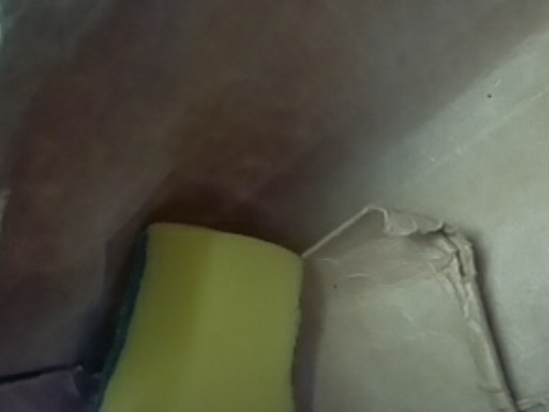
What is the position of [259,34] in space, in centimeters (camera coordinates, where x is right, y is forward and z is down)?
(-0.3, 12.6, -3.4)

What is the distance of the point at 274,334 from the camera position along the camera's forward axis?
13.1cm

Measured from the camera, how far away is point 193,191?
144 millimetres

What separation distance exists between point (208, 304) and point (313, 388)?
0.128 ft

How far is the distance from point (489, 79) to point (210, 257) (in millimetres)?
72

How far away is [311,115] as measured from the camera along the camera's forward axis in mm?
143

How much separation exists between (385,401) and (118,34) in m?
0.093

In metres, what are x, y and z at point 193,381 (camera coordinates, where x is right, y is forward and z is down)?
(-0.016, 0.122, 0.034)

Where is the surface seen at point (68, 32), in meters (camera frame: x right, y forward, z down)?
(-0.026, 0.081, -0.022)

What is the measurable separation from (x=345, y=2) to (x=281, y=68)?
1.9 centimetres

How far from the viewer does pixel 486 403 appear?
4.88 inches

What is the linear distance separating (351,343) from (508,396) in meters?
0.038

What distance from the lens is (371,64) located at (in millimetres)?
137

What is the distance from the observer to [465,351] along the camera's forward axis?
5.03 inches

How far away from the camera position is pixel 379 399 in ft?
0.448

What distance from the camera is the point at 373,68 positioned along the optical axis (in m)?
0.138

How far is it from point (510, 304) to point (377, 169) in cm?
4.4

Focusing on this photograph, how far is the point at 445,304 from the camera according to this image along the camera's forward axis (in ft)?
0.428
